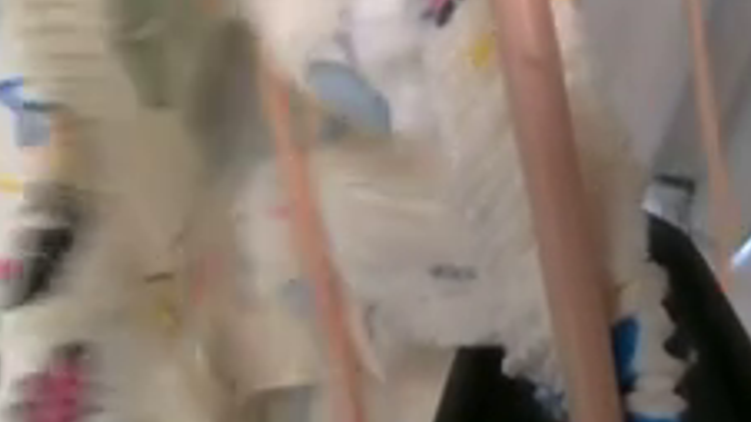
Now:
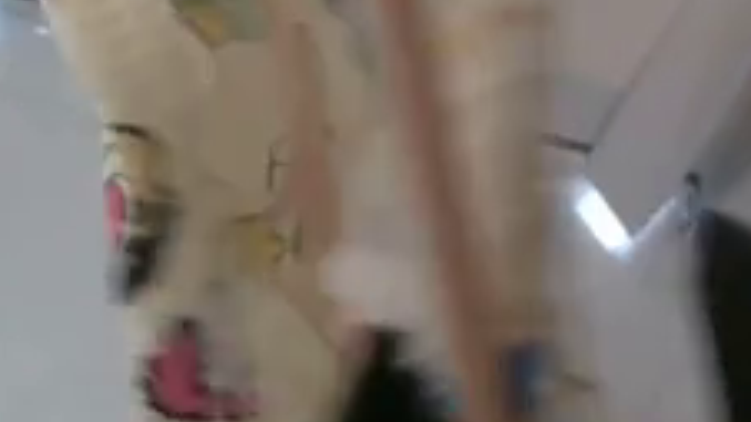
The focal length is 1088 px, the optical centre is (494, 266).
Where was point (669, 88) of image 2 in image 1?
[645, 91]
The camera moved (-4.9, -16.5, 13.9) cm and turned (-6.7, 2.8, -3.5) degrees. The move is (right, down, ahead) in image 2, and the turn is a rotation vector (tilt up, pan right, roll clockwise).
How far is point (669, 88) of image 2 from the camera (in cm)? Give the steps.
In image 1: (645, 91)
Lens distortion: small
Without the rotation = (645, 91) rotated by (6.7, -2.8, 3.5) degrees = (609, -33)
Parallax in y = -33 - 88 = -121 px
Pixels from centre = -33 - 266 = -299 px
Depth = (focal length * move down - pixels from centre * move ahead) / parallax = (1088 * (-16.5) - (-299) * 13.9) / (-121) = (-17952 - (-4156.1)) / (-121) = -13795.9 / (-121) = 114.0 cm
